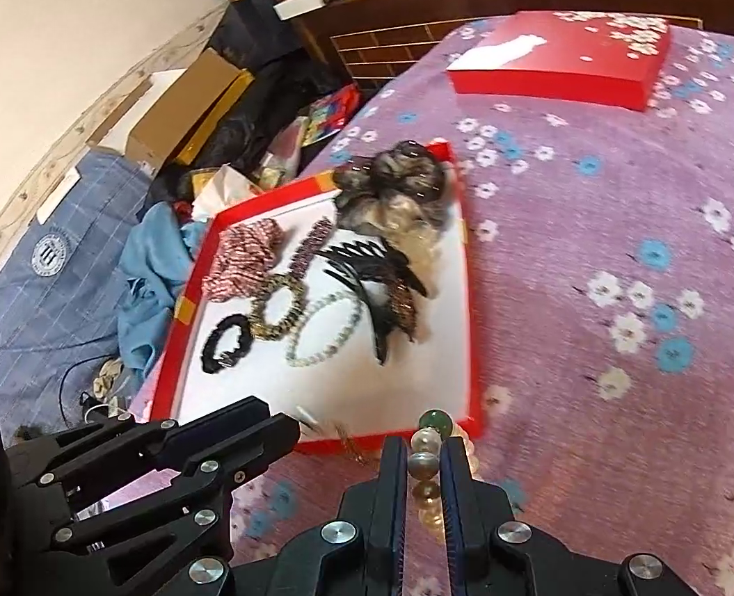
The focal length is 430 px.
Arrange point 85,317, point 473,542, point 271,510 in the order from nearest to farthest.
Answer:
point 473,542
point 271,510
point 85,317

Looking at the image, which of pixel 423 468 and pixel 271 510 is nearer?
pixel 423 468

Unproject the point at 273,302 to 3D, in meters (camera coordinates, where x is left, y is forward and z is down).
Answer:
(0.080, 0.360, 0.003)

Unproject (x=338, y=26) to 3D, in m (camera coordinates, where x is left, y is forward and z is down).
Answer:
(0.103, 1.041, -0.774)

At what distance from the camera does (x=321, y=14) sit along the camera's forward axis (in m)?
1.038

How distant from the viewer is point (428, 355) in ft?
0.876

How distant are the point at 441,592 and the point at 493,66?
49.2cm

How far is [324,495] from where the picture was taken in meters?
0.242

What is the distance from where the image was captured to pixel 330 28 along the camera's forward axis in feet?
3.528

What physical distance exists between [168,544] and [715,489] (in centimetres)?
23.8

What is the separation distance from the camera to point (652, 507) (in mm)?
157

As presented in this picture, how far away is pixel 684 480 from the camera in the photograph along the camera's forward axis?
15.5 cm

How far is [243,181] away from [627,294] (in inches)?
36.20

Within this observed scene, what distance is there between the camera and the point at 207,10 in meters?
1.332

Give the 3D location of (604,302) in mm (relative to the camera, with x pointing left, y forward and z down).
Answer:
(-147, 237, 0)

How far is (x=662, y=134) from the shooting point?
301 mm

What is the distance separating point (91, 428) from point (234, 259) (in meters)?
0.230

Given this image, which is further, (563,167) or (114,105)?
(114,105)

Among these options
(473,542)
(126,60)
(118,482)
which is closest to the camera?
(473,542)

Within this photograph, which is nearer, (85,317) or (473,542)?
(473,542)

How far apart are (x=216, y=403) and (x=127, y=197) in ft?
3.597

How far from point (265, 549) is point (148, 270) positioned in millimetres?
914

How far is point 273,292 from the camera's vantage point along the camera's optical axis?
14.43 inches
